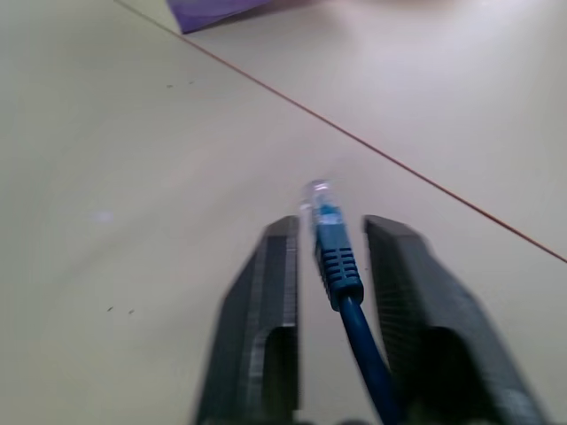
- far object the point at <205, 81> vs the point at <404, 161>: The point at <205, 81>
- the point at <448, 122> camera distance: 20.4 centimetres
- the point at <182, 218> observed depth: 17.4 centimetres
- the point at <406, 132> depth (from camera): 20.0 centimetres
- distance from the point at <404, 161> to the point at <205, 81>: 14.3 centimetres
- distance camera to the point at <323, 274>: 9.4 centimetres
